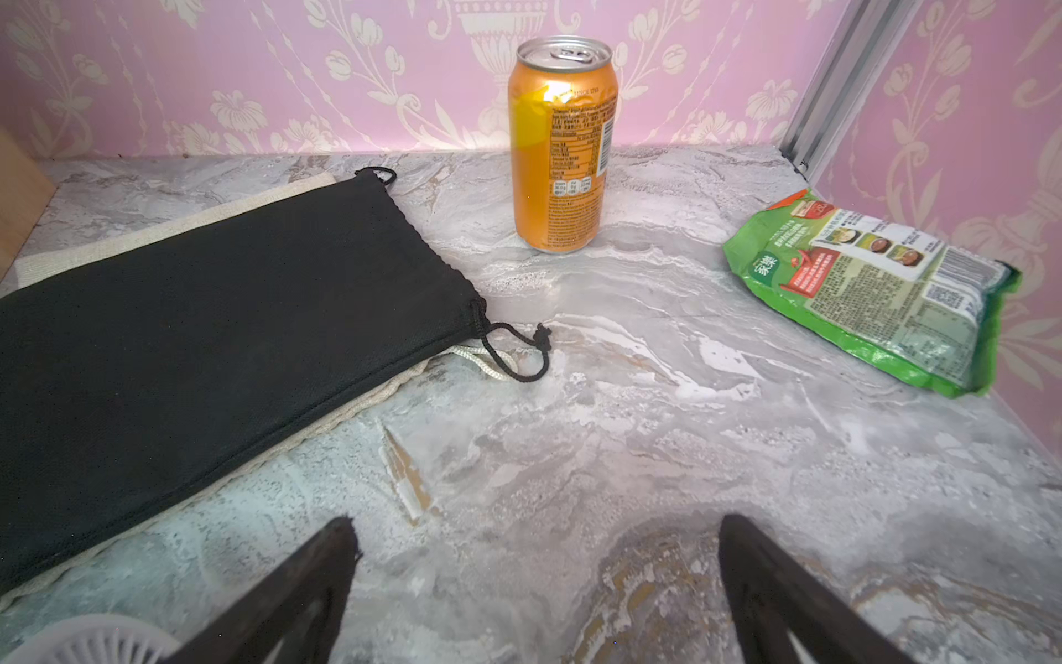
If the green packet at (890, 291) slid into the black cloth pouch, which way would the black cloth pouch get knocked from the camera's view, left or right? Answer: left
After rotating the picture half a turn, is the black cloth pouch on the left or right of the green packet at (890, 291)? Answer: right
